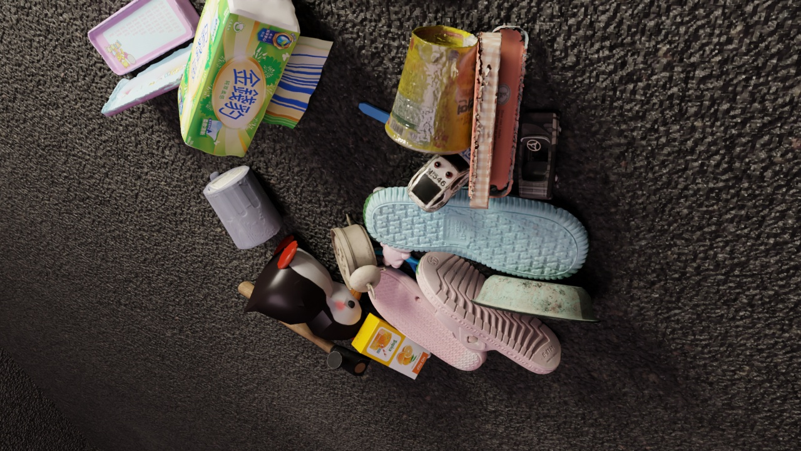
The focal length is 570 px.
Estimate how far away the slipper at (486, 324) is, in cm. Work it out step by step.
Edge pixels: (420, 261), (553, 370)
True span across the view ≈ 24.0 cm
Span in pixels = √((553 − 420)² + (370 − 261)²) = 172 px
Depth = focal length × true span / span in pixels = 570 × 24.0 / 172 = 79.5 cm
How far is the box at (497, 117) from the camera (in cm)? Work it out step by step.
Edge pixels: (500, 26), (485, 208)
True span across the view ≈ 18.5 cm
Span in pixels = √((500 − 485)² + (208 − 26)²) = 183 px
Depth = focal length × true span / span in pixels = 570 × 18.5 / 183 = 57.6 cm
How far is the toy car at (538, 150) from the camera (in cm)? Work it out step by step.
Edge pixels: (541, 111), (534, 199)
True span across the view ≈ 9.2 cm
Span in pixels = √((541 − 534)² + (199 − 111)²) = 88 px
Depth = focal length × true span / span in pixels = 570 × 9.2 / 88 = 59.6 cm
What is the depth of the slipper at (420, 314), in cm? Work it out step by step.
Edge pixels: (381, 269), (479, 367)
True span across the view ≈ 21.3 cm
Span in pixels = √((479 − 381)² + (367 − 269)²) = 139 px
Depth = focal length × true span / span in pixels = 570 × 21.3 / 139 = 87.3 cm
